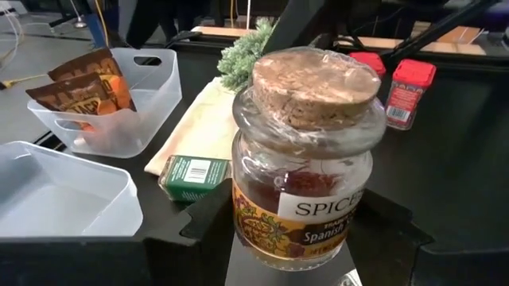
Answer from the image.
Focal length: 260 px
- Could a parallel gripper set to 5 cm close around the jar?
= yes
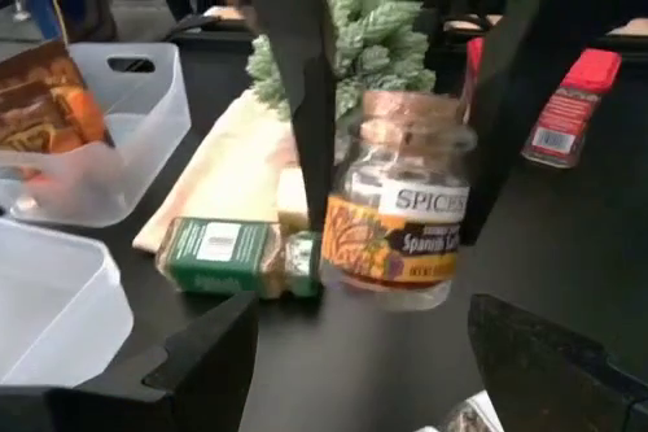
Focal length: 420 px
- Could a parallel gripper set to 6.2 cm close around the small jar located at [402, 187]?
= yes
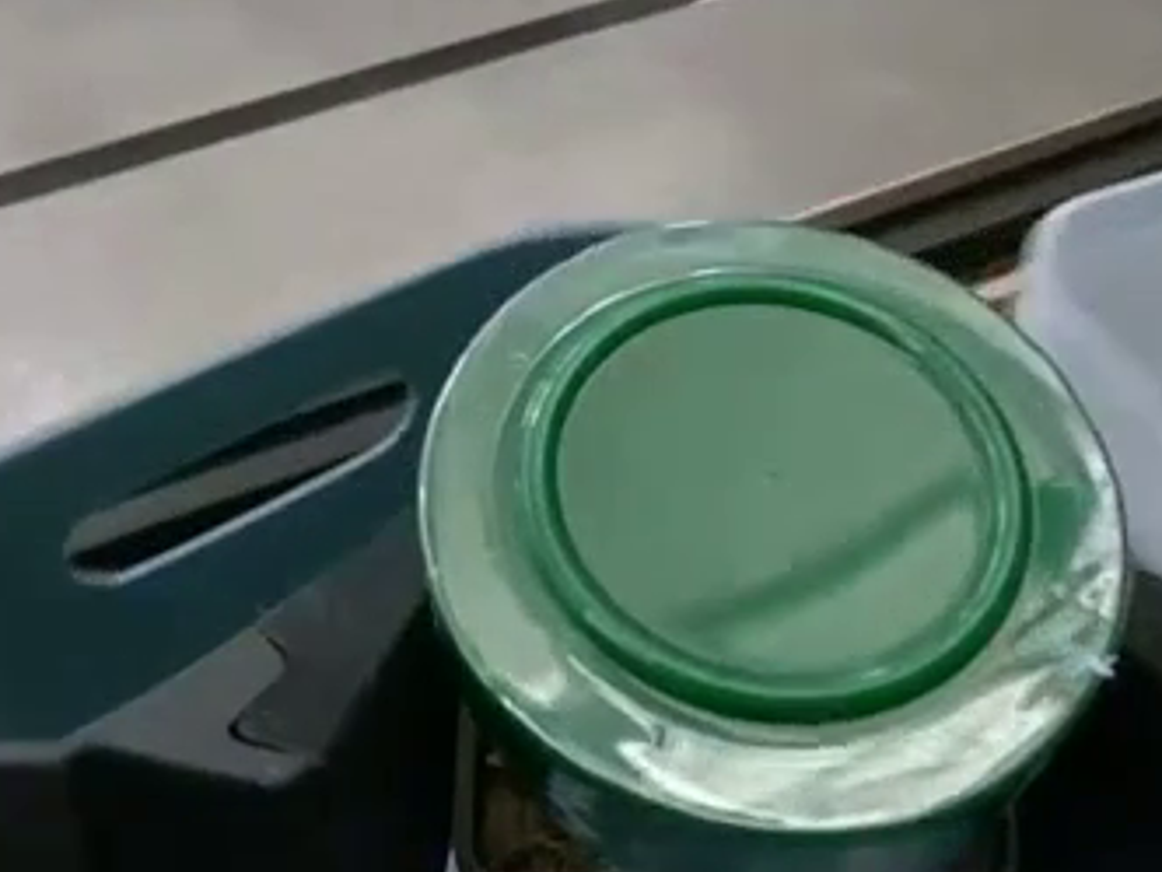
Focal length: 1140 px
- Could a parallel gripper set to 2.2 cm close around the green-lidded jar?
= no
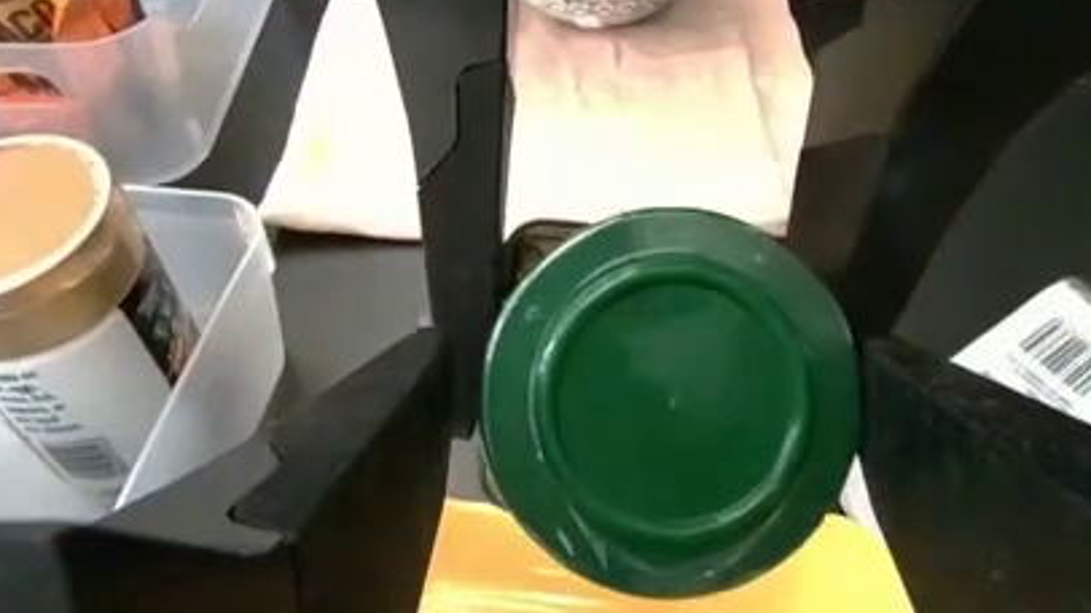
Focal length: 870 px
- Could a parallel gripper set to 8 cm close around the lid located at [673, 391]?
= yes
